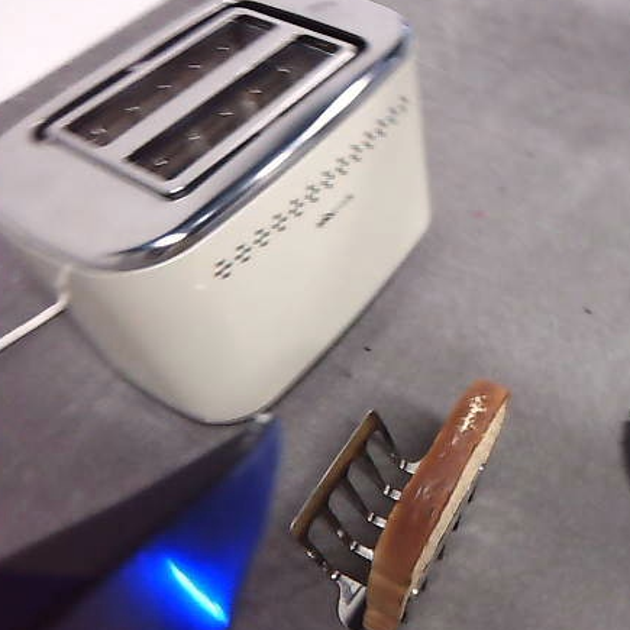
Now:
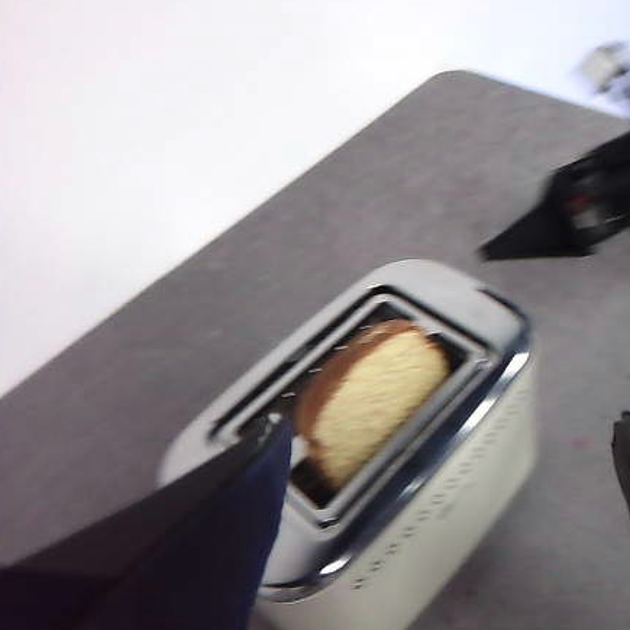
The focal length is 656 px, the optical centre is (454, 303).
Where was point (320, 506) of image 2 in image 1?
[167, 178]
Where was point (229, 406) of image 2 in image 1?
[57, 108]
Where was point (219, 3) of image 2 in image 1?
out of view
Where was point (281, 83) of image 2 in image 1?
out of view
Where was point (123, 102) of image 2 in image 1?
out of view
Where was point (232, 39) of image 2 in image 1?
out of view
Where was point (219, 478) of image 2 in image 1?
on the gripper
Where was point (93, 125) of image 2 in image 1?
out of view
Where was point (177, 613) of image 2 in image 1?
on the gripper
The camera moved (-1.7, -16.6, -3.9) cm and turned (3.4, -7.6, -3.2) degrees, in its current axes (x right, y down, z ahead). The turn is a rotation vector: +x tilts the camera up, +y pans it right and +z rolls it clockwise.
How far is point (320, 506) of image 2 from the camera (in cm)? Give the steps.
In image 1: (167, 178)
Lens distortion: small
Corrected for the turn = (167, 178) rotated by (-3.4, 7.6, 3.2) degrees = (274, 210)
Shift in y = 210 - 506 = -296 px
Pixels from centre = 210 - 303 = -93 px
Depth = (focal length × move down - pixels from centre × move ahead) / shift = (656 × (-16.6) - (-93) × (-3.9)) / (-296) = (-10889.6 - 362.7) / (-296) = -11252.3 / (-296) = 38.0 cm
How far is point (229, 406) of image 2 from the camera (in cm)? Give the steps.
In image 1: (57, 108)
Lens distortion: small
Corrected for the turn = (57, 108) rotated by (-3.4, 7.6, 3.2) degrees = (182, 143)
Shift in y = 143 - 406 = -263 px
Pixels from centre = 143 - 303 = -160 px
Depth = (focal length × move down - pixels from centre × move ahead) / shift = (656 × (-16.6) - (-160) × (-3.9)) / (-263) = (-10889.6 - 624) / (-263) = -11513.6 / (-263) = 43.8 cm
